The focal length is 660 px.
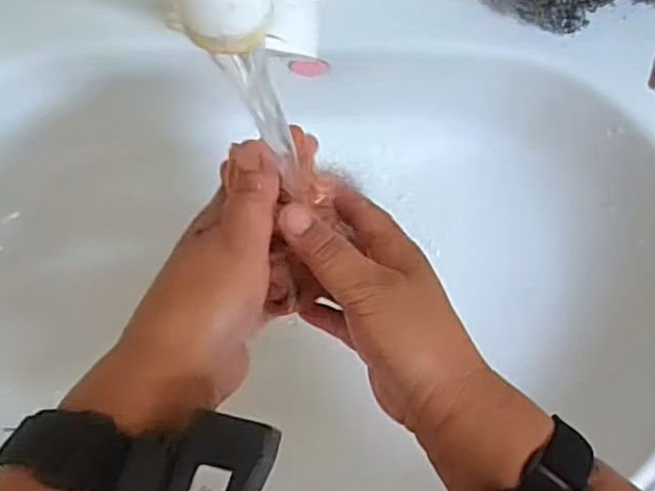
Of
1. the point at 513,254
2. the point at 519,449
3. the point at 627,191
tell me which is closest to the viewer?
the point at 519,449

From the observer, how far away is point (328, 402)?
465 mm

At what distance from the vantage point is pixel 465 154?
1.718 ft

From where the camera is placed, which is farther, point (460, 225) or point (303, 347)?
point (460, 225)

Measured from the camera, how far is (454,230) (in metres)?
0.54

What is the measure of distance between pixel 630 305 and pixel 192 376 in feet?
1.05

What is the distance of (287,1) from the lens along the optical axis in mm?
361

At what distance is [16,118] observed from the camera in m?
0.48

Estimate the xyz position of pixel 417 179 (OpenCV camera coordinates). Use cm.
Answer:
(7.7, -5.4, 54.8)

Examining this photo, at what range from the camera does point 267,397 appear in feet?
1.54

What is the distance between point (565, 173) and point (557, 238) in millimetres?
50

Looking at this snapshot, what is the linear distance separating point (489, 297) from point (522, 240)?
55 millimetres

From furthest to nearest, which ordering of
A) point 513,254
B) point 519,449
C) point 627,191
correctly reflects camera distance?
point 513,254 > point 627,191 > point 519,449

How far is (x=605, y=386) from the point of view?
455 millimetres

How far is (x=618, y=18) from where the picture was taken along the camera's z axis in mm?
433

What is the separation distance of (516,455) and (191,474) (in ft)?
0.43

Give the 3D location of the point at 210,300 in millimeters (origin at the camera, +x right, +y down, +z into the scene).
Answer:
(-48, 25, 298)

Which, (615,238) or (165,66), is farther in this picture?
(165,66)

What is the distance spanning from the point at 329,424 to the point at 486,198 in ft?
0.71

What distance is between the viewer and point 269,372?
0.47 meters

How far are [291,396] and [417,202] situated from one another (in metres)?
0.19

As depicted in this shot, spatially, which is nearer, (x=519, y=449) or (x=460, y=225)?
(x=519, y=449)

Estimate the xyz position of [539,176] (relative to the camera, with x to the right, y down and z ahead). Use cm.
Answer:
(16.4, -5.3, 49.3)
